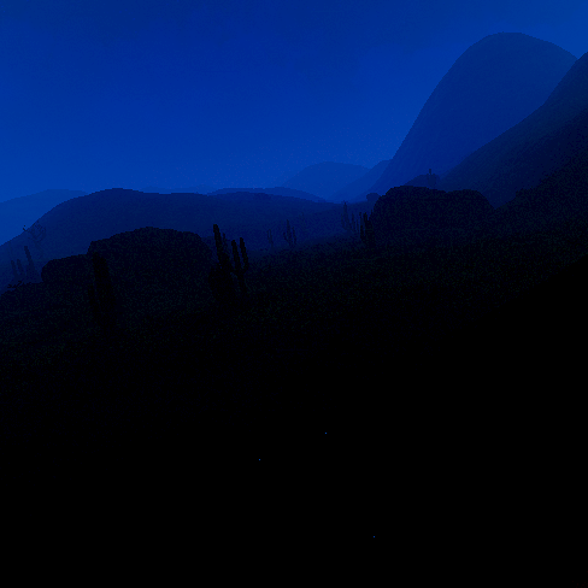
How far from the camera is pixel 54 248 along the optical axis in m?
71.4

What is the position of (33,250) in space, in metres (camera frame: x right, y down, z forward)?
(-49.32, -8.24, 71.80)

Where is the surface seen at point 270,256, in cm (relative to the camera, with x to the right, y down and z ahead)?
(-275, -431, 4396)

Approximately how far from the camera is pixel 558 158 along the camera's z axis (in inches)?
1542

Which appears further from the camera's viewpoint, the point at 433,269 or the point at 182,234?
the point at 182,234

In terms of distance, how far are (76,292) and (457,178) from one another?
69285mm

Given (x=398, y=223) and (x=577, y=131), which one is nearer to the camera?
(x=398, y=223)

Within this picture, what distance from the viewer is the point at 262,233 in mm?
75359

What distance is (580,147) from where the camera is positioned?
119 ft

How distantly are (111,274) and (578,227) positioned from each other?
29.4 m

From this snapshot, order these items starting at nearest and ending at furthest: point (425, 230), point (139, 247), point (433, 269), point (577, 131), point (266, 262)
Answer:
point (433, 269) < point (139, 247) < point (425, 230) < point (266, 262) < point (577, 131)

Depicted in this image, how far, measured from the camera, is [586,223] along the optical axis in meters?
22.9

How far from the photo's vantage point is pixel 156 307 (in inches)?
850

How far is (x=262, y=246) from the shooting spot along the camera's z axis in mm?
71908

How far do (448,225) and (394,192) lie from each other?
24.4 feet

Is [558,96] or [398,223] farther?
[558,96]

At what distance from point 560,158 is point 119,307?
139ft

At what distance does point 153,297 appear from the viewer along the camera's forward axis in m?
24.9

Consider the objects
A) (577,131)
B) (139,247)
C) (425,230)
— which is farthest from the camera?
(577,131)

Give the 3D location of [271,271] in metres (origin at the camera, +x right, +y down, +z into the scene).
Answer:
(-1.68, -1.62, 28.38)

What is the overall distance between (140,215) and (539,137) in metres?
70.3

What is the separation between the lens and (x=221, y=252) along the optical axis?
17.4 meters

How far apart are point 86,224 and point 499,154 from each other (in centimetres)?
7761
